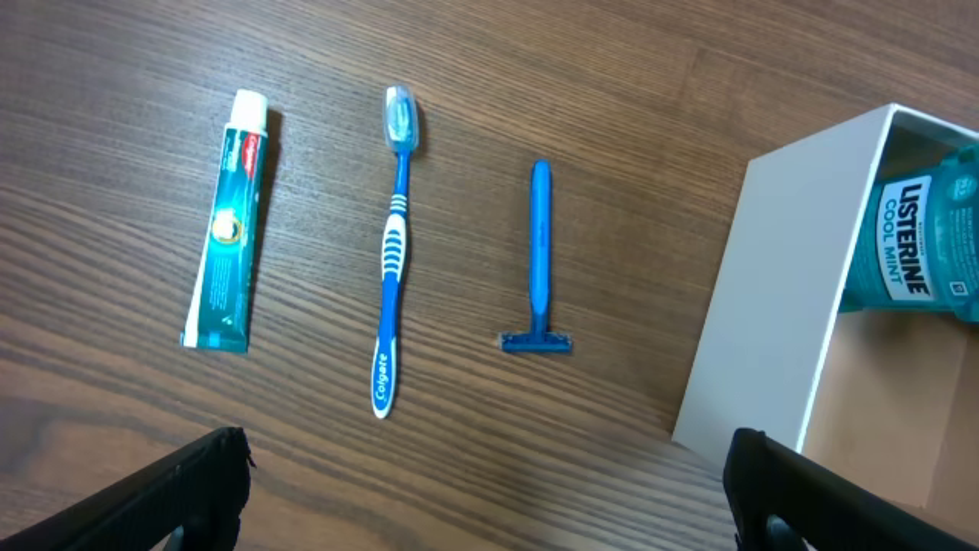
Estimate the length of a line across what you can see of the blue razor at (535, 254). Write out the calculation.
Physical size ≈ 11.3 cm
Edge pixels: (535, 161), (535, 352)
Apparent size = 352 - 161 = 191 px
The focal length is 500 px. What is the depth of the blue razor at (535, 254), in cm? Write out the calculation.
Depth = focal length · physical size / apparent size = 500 · 11.3 / 191 = 29.6 cm
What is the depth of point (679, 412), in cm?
30.8
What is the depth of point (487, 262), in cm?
29.9
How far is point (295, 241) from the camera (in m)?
0.29
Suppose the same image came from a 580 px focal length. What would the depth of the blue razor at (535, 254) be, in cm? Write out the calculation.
Depth = focal length · physical size / apparent size = 580 · 11.3 / 191 = 34.3 cm
